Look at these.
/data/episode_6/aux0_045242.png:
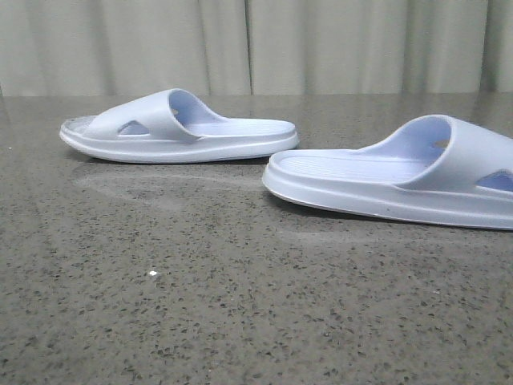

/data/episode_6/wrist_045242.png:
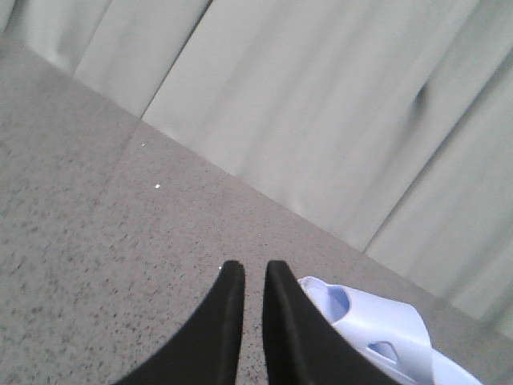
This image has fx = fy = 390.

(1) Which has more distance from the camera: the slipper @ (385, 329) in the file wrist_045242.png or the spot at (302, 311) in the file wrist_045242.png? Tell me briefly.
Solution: The farther one is the slipper @ (385, 329) in the file wrist_045242.png.
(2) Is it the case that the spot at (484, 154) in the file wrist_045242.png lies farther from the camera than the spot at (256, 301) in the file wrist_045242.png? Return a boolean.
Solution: true
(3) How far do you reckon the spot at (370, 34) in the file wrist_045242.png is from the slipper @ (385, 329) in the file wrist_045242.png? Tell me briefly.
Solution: It comes to 42.1 cm.
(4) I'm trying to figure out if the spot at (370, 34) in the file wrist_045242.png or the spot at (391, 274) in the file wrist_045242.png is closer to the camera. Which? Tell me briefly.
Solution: The spot at (370, 34) in the file wrist_045242.png sits closer.
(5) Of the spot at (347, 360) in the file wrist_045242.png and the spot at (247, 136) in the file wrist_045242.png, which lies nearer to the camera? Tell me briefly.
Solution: Closer: the spot at (347, 360) in the file wrist_045242.png
